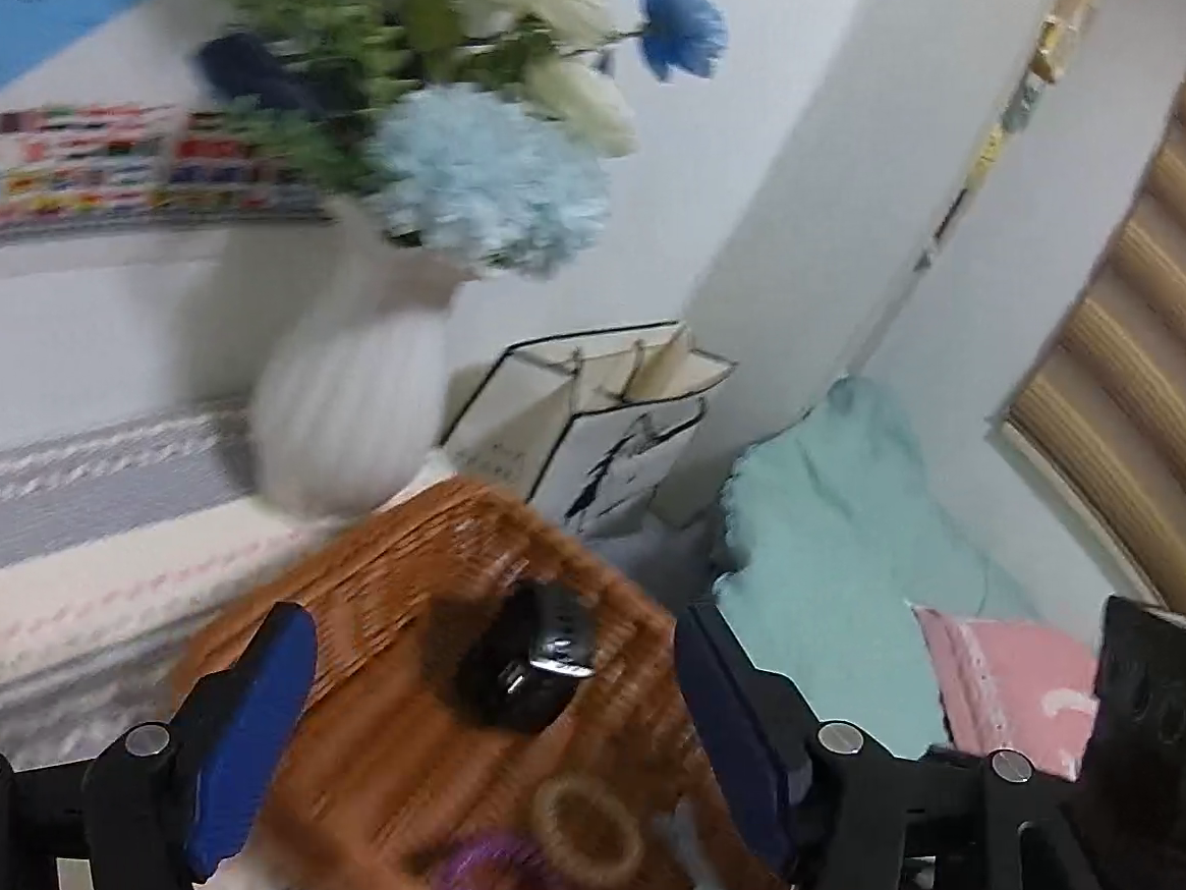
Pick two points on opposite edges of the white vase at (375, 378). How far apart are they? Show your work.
True size ≈ 8.1 cm
Opposite edges: (282, 340), (443, 406)
Size in pixels = √((443 - 282)² + (406 - 340)²) = 174 px
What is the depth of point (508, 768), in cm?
24.0
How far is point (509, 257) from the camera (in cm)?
23.1
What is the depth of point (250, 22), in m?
0.186
